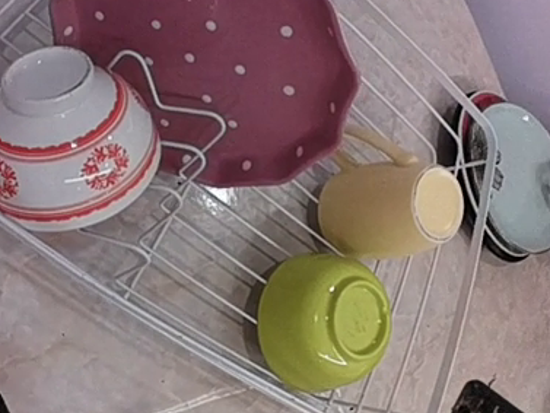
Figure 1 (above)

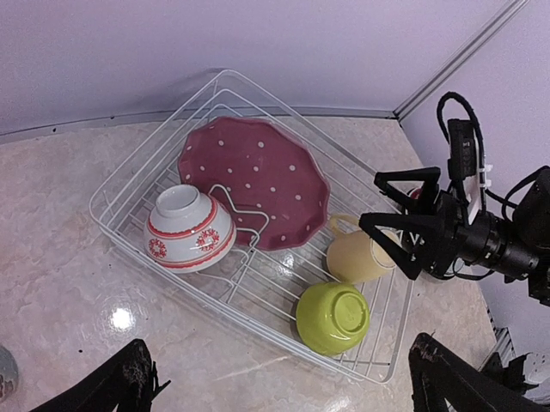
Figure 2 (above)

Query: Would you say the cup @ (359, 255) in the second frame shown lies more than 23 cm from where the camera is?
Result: yes
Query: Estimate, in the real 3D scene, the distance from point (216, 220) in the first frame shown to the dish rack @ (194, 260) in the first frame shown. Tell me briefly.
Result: About 3.8 cm.
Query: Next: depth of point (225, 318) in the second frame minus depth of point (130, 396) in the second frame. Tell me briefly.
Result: Roughly 30.5 cm farther from the camera.
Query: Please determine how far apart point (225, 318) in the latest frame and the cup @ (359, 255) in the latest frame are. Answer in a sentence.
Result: I'd say 20.0 cm.
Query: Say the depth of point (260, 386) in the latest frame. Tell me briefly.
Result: About 35.9 cm from the camera.
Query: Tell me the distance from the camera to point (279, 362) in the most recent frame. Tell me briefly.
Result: 38.6 cm or so.
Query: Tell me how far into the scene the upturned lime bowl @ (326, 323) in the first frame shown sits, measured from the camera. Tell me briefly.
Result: Around 34.9 cm.
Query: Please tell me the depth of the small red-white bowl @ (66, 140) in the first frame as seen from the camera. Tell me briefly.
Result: 23.0 cm or so.
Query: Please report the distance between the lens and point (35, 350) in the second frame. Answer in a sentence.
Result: The camera is 25.7 cm from point (35, 350) in the second frame.
